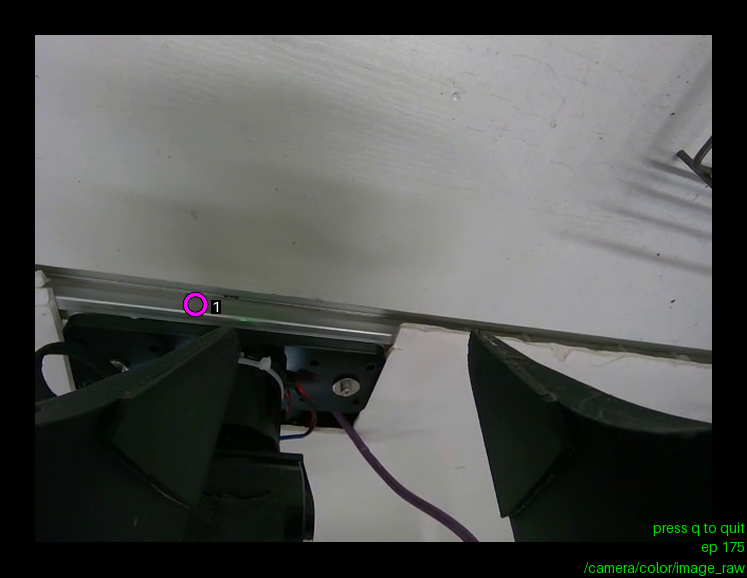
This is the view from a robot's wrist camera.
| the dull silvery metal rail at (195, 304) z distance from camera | 9.8 inches. |
